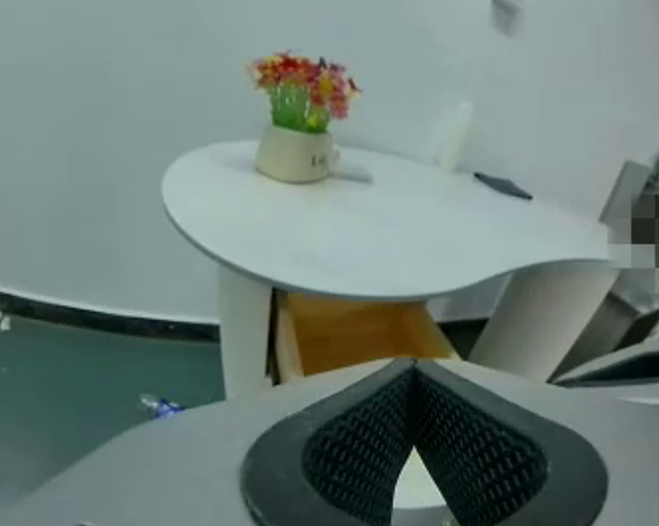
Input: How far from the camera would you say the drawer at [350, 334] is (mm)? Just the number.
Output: 533
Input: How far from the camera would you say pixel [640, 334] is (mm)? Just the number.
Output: 1119
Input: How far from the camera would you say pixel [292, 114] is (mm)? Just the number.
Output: 406
